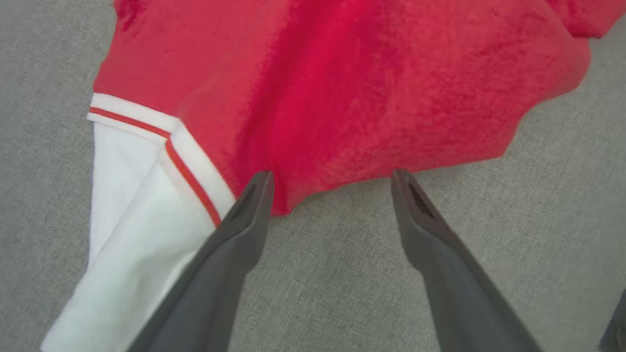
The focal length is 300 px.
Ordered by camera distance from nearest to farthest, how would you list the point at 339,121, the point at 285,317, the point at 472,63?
the point at 472,63 → the point at 339,121 → the point at 285,317

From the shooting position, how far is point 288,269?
0.17 m

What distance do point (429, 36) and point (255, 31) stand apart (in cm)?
8.0

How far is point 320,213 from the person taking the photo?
16.8 cm

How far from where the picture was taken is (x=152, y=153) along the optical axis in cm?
16.8

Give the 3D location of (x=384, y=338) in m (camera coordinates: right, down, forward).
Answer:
(0.040, 0.091, 0.168)

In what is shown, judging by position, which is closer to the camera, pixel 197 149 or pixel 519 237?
pixel 197 149

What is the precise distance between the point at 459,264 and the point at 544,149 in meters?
0.15

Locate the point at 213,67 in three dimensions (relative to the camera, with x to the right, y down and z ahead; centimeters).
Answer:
(-5.7, -6.2, 16.7)

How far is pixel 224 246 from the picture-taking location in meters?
0.07

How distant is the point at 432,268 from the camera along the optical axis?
0.08 metres

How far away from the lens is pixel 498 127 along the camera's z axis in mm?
129

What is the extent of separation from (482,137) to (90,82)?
22.3 cm

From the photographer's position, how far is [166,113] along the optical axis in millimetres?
168

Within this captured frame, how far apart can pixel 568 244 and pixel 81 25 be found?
13.26 inches

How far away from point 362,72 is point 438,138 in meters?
0.05

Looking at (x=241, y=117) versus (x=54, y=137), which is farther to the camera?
(x=54, y=137)

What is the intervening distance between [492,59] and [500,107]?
0.068 ft

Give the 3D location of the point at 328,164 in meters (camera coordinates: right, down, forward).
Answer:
(0.007, -0.006, 0.143)

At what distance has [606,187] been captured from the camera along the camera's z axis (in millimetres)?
177

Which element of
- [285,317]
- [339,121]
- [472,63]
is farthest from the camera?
[285,317]

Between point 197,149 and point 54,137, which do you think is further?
point 54,137

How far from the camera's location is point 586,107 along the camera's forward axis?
17.4 centimetres
